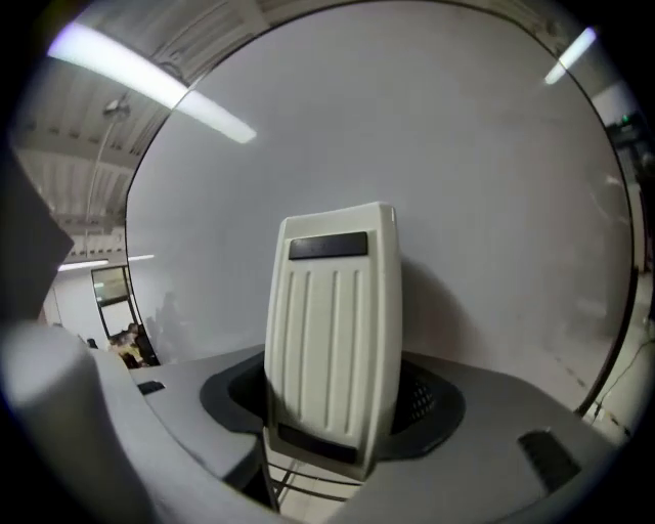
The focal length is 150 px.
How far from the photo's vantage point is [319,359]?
0.05m
